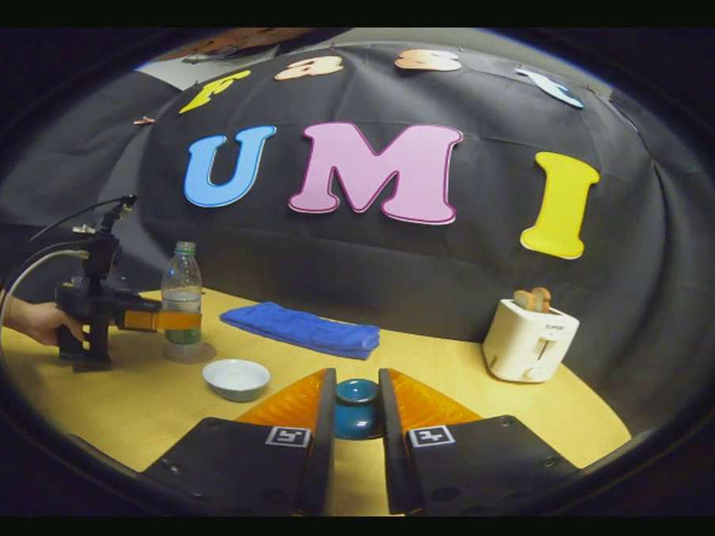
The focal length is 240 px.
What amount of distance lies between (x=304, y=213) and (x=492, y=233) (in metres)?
0.424

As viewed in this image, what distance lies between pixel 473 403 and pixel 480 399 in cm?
2.1

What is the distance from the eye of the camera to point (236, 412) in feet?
0.645

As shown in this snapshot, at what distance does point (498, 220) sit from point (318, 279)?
44.7 cm

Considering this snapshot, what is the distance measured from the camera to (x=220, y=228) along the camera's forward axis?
609 mm

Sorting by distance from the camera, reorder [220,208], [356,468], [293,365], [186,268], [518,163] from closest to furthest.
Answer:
[356,468] < [186,268] < [293,365] < [518,163] < [220,208]

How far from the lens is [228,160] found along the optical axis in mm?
552

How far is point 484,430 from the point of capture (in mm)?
54

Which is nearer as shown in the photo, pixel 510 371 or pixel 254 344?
pixel 510 371

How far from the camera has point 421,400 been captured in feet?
0.312

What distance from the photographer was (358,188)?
50.3 cm

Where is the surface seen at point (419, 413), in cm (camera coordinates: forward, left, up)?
(8.2, -2.7, -6.9)

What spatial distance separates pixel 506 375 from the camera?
31.6 cm

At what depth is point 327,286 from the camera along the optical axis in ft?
1.875

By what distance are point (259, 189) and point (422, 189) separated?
0.396 m

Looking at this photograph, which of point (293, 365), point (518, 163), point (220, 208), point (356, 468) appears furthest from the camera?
point (220, 208)

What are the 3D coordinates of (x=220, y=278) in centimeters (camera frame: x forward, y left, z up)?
(65.0, 41.5, -2.6)

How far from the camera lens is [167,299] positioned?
0.261 metres

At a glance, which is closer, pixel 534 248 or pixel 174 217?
pixel 534 248

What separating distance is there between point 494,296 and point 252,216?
63.3cm

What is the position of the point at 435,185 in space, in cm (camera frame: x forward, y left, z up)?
(46.7, -16.5, 20.3)

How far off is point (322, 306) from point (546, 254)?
0.574 meters

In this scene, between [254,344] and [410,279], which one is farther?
[410,279]
